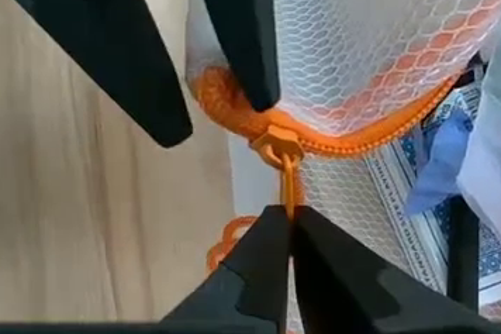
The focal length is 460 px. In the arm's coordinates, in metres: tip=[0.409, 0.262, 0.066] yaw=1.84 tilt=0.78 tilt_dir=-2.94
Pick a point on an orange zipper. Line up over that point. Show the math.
Orange zipper: pixel (358, 138)
Going straight down, the gripper lands at: (258, 267)
Offset right in the image ≈ 0.013 m
Offset up in the image ≈ 0.015 m
Image right, in the arm's axes = (cos(yaw), sin(yaw)) = (cos(1.84), sin(1.84)) = (-0.266, 0.964)
Image up, in the arm's axes = (-sin(yaw), cos(yaw)) = (-0.964, -0.266)
Move = offset right * image right + offset up * image up = 0.013 * (-0.266, 0.964) + 0.015 * (-0.964, -0.266) = (-0.018, 0.009) m
New position = tip + move = (0.409, 0.262) + (-0.018, 0.009) = (0.391, 0.271) m
Distance to move = sqrt((-0.018)^2 + 0.009^2) = 0.02012 m
Lined up already (within 0.02 m)? 0.02012 >= 0.02, so no
